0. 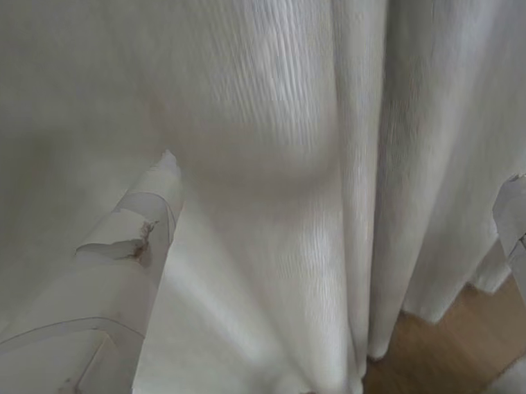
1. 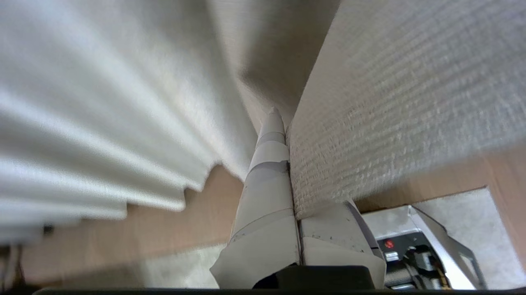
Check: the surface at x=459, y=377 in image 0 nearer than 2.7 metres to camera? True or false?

True

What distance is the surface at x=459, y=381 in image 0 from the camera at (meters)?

1.183 metres

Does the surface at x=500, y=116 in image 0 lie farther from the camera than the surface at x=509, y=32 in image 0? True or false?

True

